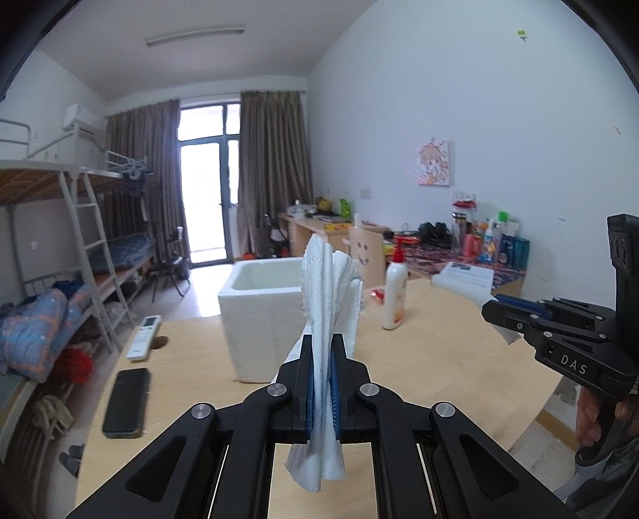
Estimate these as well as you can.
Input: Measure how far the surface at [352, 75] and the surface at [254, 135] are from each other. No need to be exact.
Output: 175 centimeters
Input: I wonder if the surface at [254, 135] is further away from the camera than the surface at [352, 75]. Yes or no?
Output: yes
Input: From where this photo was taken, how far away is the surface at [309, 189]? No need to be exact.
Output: 362 centimeters
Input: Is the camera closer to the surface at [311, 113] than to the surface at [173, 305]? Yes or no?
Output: no
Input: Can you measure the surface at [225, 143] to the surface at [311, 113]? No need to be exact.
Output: 138 centimeters
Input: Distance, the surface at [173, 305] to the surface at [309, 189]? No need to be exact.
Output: 254 centimeters
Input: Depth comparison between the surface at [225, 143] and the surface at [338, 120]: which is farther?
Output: the surface at [225, 143]
